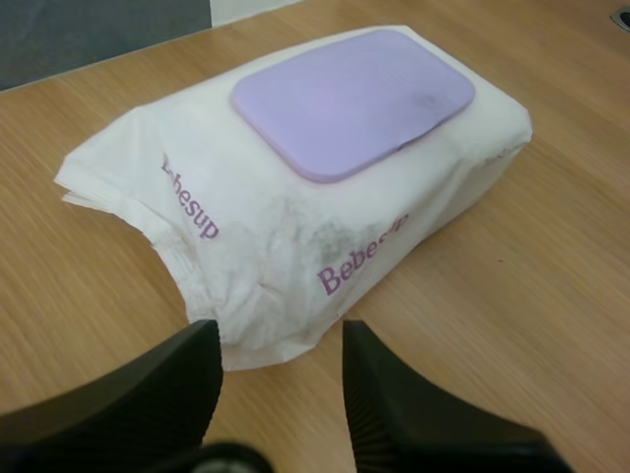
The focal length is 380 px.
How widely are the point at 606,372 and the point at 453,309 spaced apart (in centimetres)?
8.9

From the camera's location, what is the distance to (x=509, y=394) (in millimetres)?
190

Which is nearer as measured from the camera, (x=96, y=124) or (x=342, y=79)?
(x=342, y=79)

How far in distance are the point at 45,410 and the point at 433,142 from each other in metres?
0.16

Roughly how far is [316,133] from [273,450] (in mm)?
133

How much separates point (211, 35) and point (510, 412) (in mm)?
323

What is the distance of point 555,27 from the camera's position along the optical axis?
0.41m

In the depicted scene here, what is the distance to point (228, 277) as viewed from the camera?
143mm

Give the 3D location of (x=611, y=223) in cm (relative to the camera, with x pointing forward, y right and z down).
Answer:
(26.5, 20.3, -0.9)

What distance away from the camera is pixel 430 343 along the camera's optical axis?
7.73 inches

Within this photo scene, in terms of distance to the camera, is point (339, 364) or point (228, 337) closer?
point (228, 337)

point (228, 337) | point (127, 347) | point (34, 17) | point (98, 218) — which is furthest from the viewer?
point (34, 17)

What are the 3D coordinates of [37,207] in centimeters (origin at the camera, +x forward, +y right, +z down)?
(19.7, -14.7, -1.5)

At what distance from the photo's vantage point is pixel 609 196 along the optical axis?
0.28 m

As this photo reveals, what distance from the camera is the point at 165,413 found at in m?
0.07

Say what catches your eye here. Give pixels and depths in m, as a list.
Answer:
- table [512, 325]: 0.210 m
- lid [351, 101]: 0.171 m
- pack [296, 227]: 0.142 m

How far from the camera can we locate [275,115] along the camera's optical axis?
16.0 cm

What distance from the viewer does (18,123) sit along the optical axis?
222 millimetres
